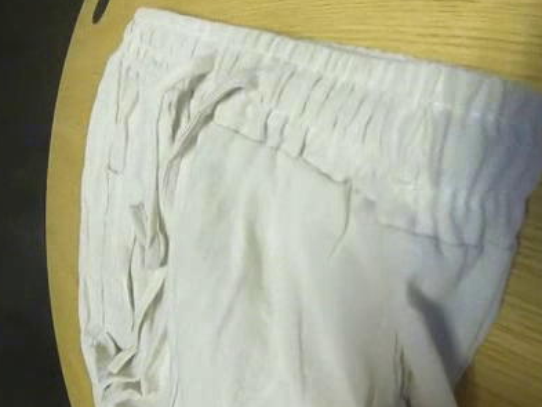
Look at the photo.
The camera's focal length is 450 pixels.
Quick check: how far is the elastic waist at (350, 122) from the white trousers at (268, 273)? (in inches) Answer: 2.9 inches
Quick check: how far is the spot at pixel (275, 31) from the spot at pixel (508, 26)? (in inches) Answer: 4.5 inches
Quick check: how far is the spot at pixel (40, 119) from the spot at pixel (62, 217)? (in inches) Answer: 7.4 inches
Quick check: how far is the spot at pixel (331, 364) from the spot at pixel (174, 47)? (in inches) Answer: 8.7 inches
